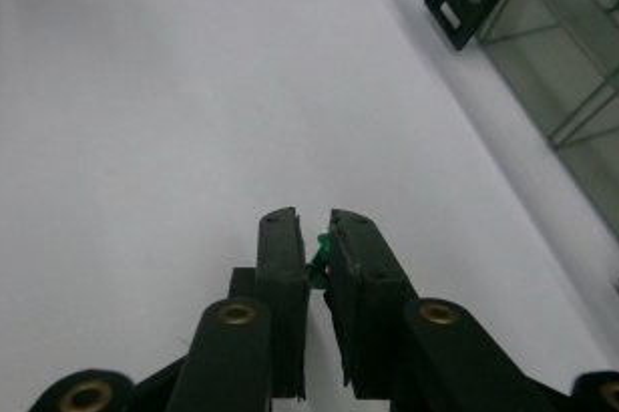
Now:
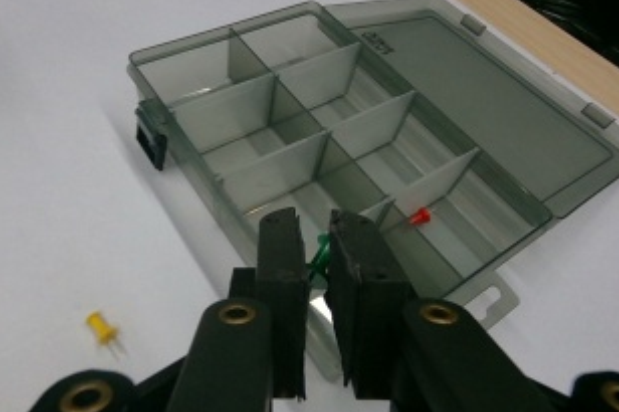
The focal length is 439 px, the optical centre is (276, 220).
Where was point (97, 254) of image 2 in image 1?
[367, 158]
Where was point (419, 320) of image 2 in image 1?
on the gripper
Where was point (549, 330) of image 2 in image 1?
out of view
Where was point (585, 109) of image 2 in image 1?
out of view
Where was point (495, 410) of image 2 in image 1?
on the gripper
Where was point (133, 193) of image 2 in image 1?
[414, 79]
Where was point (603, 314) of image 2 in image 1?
out of view
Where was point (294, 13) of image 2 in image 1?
out of view
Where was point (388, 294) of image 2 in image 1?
on the gripper
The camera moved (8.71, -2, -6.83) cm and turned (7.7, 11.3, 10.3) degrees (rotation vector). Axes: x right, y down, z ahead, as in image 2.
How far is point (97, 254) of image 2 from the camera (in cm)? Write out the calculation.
Match in image 1: (367, 158)
Lens distortion: small
With the camera's turn undone = (367, 158) rotated by (-7.7, -11.3, -10.3) degrees = (272, 211)
Disparity in x = 272 - 97 = 175 px
Pixels from centre = 272 - 276 = -4 px
Depth = (focal length × move right - pixels from centre × move ahead) / disparity = (439 × 8.71 - (-4) × (-6.83)) / 175 = (3823.69 - 27.32) / 175 = 3796.37 / 175 = 21.7 cm
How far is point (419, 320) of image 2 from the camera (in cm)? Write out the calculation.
Match in image 1: it moves with the camera, so can't triangulate
Depth by eye ≈ 6.6 cm
